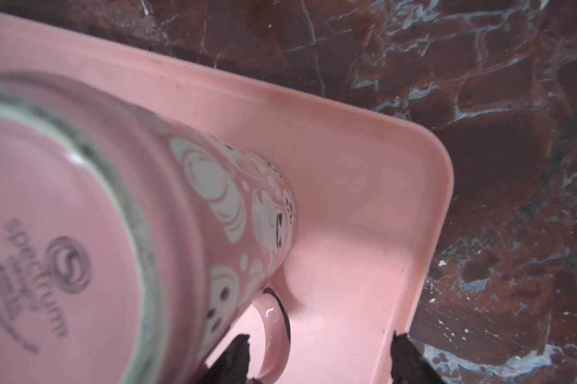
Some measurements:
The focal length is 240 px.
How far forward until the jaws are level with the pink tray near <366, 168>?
8.8 cm.
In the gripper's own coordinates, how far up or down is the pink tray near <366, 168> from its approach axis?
Up: 4.2 cm.
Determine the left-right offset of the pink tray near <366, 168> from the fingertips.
Right: 3.0 cm.
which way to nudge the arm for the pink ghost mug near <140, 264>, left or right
Left.
